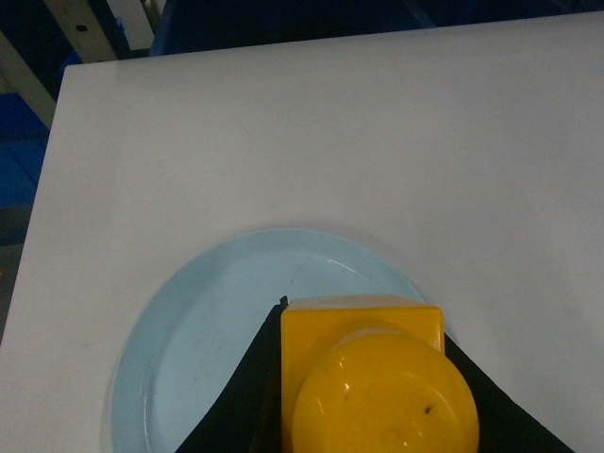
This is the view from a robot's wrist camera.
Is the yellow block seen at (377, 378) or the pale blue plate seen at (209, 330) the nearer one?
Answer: The yellow block.
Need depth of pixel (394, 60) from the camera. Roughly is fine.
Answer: About 360 millimeters.
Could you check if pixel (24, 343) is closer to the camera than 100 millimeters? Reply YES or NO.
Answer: NO.
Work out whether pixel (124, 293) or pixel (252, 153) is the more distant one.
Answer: Pixel (252, 153).
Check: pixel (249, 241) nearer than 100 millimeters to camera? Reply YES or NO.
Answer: NO.
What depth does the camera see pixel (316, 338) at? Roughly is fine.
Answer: About 72 millimeters.
